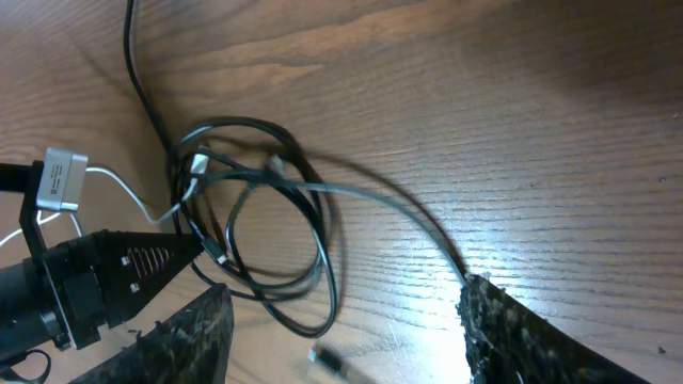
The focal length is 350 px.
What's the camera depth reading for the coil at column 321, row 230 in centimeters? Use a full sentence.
Relative to the camera, the coil at column 321, row 230 sits at a depth of 23.8 cm.

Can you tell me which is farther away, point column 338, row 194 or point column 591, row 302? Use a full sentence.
Comparing point column 591, row 302 and point column 338, row 194, the more distant object is point column 338, row 194.

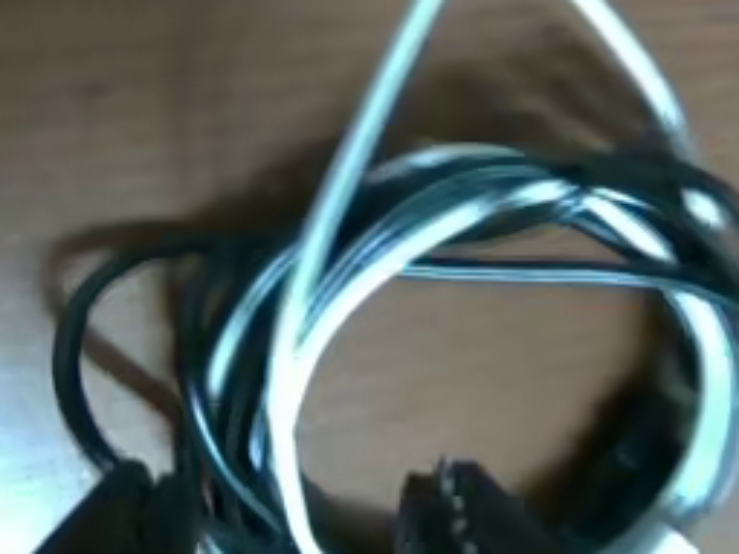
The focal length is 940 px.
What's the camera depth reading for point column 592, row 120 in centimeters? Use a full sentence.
Relative to the camera, point column 592, row 120 sits at a depth of 21.0 cm.

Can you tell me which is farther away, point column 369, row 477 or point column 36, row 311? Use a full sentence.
Comparing point column 36, row 311 and point column 369, row 477, the more distant object is point column 369, row 477.

